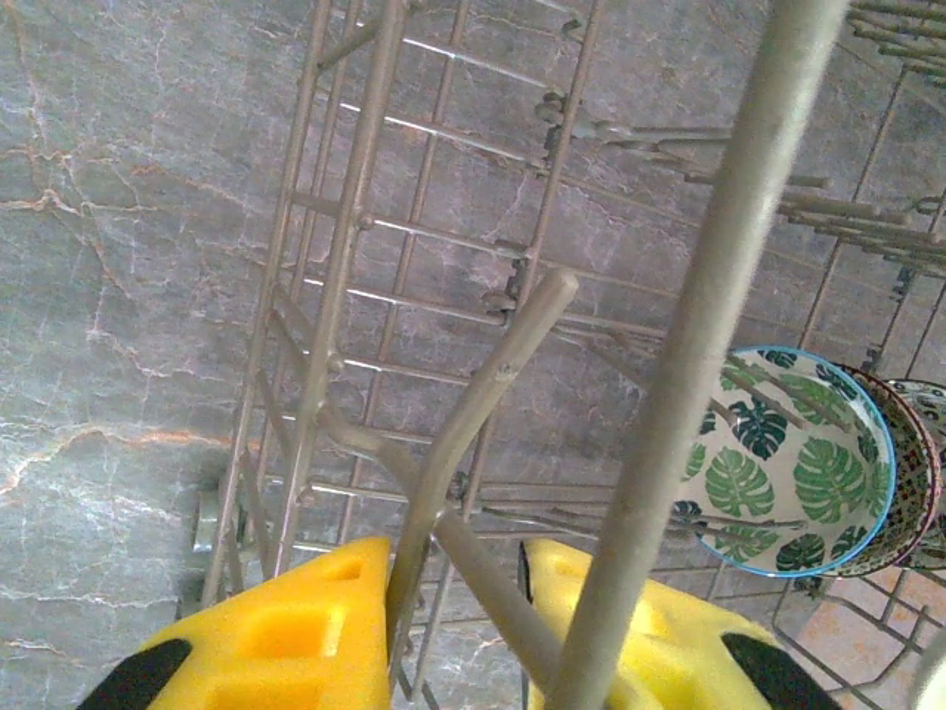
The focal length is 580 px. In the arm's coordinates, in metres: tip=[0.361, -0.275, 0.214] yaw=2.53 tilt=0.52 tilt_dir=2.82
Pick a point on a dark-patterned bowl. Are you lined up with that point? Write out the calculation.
Dark-patterned bowl: at (905, 472)
Where the gripper would land: (265, 318)
Error right in the picture ≈ 0.275 m
Error up in the picture ≈ -0.087 m
Picture right, in the arm's axes = (cos(yaw), sin(yaw)) = (cos(2.53), sin(2.53)) = (-0.819, 0.574)
Picture up, in the arm's axes = (-sin(yaw), cos(yaw)) = (-0.574, -0.819)
Move = error right × picture right + error up × picture up = 0.275 × (-0.819, 0.574) + (-0.087) × (-0.574, -0.819) = (-0.175, 0.229) m
Goal = tip + move = (0.361, -0.275) + (-0.175, 0.229) = (0.186, -0.046) m
Length of the move = √((-0.175)² + 0.229²) = 0.288 m
Lined up (within 0.02 m)? 0.288 ≥ 0.02, so no
